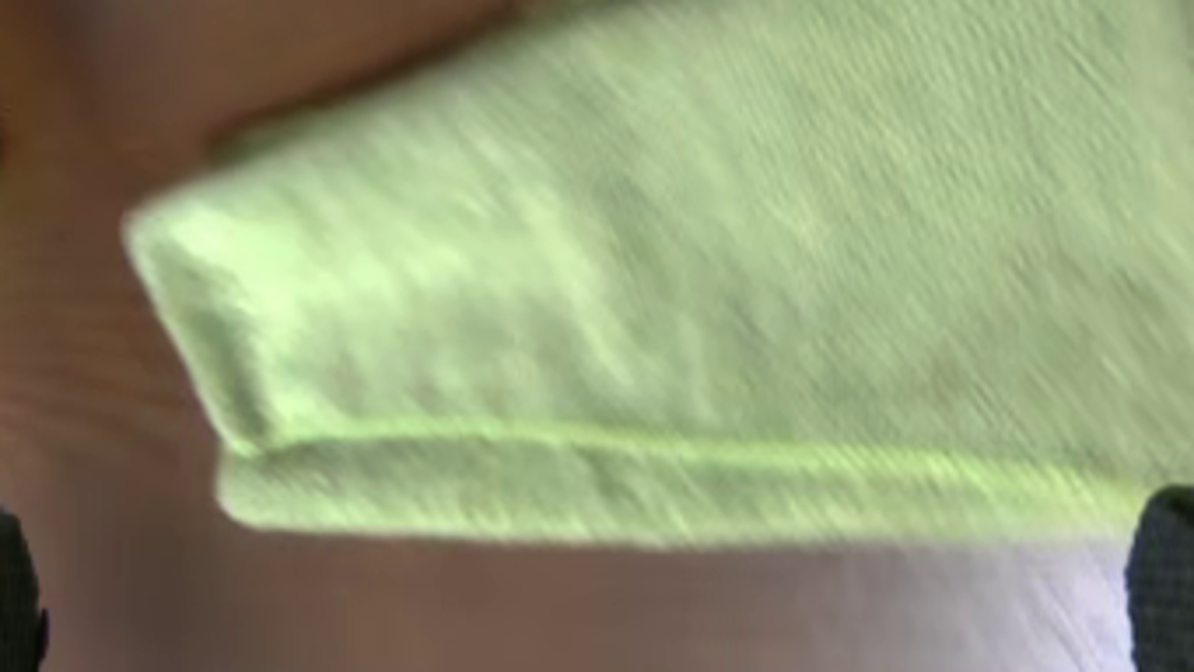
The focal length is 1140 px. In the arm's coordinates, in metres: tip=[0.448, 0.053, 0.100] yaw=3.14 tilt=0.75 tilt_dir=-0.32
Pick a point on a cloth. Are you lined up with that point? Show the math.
Cloth: pixel (922, 211)
Going straight down, the gripper lands at: (994, 314)
Error right in the image ~ -0.012 m
Error up in the image ~ 0.013 m
Image right, in the arm's axes = (cos(yaw), sin(yaw)) = (cos(3.14), sin(3.14)) = (-1.000, 0.002)
Image up, in the arm's axes = (-sin(yaw), cos(yaw)) = (-0.002, -1.000)
Move = error right * image right + error up * image up = -0.012 * (-1.000, 0.002) + 0.013 * (-0.002, -1.000) = (0.012, -0.013) m
Target = tip + move = (0.448, 0.053) + (0.012, -0.013) = (0.460, 0.040) m
Length of the move = sqrt(0.012**2 + (-0.013)**2) = 0.018 m
Lined up (within 0.02 m)? 0.018 < 0.02, so yes
